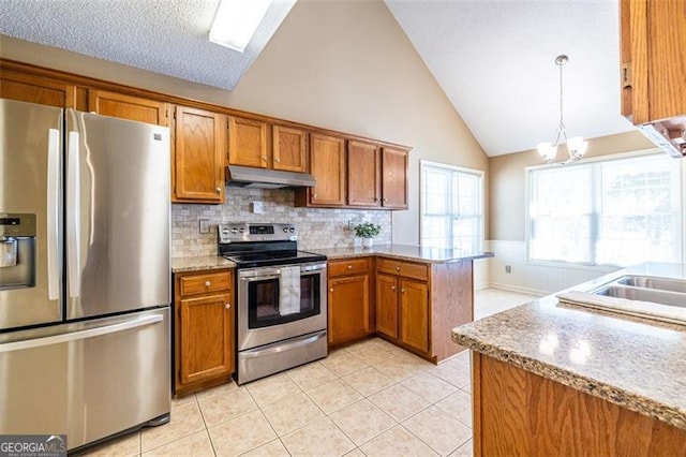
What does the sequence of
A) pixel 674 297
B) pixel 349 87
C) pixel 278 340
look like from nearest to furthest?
pixel 674 297
pixel 278 340
pixel 349 87

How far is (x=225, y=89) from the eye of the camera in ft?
9.43

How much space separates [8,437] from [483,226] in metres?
6.07

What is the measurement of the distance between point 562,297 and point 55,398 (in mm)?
2457

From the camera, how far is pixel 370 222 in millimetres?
3875

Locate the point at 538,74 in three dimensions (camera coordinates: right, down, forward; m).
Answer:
(2.55, -2.01, 3.95)

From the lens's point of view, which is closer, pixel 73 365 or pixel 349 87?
pixel 73 365

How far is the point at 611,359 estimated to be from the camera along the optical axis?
728 millimetres

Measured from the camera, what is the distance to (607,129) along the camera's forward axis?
426 cm

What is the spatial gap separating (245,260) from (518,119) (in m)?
4.63

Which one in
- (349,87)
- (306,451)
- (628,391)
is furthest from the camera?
(349,87)

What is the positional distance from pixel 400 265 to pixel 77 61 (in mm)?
3074

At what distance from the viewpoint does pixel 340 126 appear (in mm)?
3680

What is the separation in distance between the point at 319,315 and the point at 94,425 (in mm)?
1589

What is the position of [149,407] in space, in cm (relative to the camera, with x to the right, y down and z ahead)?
(-117, 108, 183)

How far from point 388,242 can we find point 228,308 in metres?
2.38

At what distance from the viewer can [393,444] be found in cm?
170

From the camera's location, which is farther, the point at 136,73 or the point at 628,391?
the point at 136,73

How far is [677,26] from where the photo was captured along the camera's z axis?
517mm

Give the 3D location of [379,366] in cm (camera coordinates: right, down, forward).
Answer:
(32, 119, 261)

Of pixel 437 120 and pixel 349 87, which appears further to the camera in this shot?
pixel 437 120

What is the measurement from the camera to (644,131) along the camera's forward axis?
68 centimetres

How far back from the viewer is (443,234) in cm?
496
